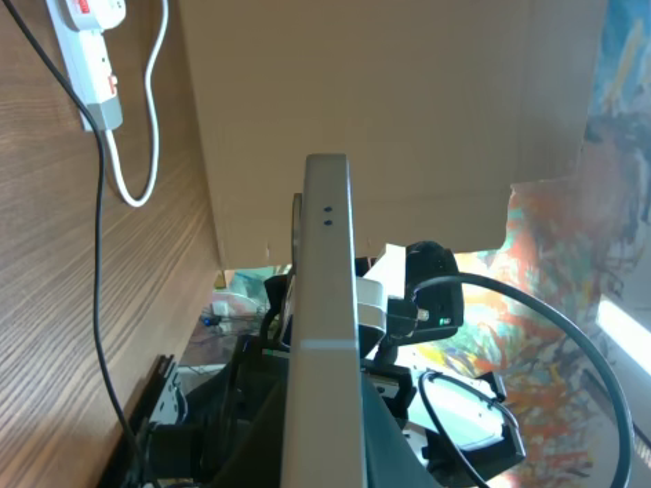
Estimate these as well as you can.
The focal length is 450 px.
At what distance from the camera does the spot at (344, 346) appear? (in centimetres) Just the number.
7.7
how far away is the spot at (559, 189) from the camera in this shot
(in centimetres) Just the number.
256.3
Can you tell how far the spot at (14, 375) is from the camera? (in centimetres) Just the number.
35.4
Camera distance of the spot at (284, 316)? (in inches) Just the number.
11.4
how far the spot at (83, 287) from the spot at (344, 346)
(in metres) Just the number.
0.459
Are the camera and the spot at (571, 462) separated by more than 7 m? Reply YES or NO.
NO
